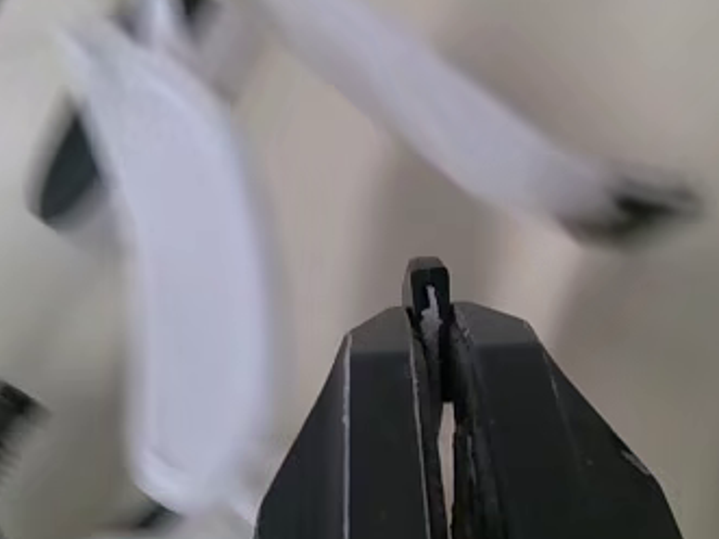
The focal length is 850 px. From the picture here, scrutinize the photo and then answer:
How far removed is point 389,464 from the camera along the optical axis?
0.228ft

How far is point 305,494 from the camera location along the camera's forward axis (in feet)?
0.227

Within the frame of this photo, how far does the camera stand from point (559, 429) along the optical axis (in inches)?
2.83

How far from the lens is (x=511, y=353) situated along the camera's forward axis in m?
0.081

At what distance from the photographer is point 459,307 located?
9.4 cm

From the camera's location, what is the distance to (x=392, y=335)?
0.087 m

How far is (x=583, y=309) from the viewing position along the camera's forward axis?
15.7cm

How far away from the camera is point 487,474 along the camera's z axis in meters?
0.068

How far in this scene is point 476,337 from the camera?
0.085 meters
